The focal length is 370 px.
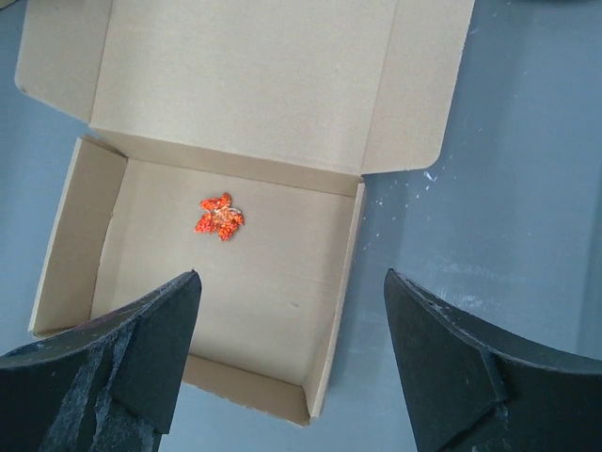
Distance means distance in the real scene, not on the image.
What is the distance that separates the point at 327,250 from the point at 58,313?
0.849ft

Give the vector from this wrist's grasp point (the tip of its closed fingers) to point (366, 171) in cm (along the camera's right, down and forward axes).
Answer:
(5.3, -6.4, 13.1)

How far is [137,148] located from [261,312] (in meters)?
0.20

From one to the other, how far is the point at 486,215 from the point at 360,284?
0.13m

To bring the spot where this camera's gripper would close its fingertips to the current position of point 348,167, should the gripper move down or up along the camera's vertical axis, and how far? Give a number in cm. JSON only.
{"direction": "up", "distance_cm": 6.8}

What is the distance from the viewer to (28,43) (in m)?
0.29

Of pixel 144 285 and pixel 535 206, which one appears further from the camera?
pixel 144 285

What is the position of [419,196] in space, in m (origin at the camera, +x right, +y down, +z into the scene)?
(0.107, -0.030, 0.333)

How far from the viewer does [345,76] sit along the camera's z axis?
289 millimetres

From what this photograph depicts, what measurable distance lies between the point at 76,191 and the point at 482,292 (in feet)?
1.23

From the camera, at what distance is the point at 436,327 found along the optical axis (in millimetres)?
95

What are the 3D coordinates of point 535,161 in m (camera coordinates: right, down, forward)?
(0.205, -0.059, 0.318)

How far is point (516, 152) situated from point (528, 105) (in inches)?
1.70

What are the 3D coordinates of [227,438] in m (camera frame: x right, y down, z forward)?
(-0.069, 0.196, 0.343)

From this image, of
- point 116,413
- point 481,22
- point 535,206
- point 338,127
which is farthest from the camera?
point 481,22

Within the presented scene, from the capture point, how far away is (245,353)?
0.35 metres

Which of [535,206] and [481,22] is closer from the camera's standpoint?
[535,206]

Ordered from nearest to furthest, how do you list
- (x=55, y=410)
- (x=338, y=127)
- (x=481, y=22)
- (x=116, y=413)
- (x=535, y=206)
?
1. (x=55, y=410)
2. (x=116, y=413)
3. (x=338, y=127)
4. (x=535, y=206)
5. (x=481, y=22)

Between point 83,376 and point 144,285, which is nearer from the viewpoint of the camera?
point 83,376

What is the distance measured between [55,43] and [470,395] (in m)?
0.38

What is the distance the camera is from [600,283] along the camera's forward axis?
30.0 cm

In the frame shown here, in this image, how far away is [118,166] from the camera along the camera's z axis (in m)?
0.38

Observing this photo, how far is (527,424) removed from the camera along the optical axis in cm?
6.0

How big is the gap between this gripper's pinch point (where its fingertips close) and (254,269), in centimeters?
20.9

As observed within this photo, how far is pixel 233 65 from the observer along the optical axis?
1.001 feet

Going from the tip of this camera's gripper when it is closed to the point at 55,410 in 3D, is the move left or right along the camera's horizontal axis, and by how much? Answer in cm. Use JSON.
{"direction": "left", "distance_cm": 3.7}

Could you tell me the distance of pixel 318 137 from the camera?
0.954 ft
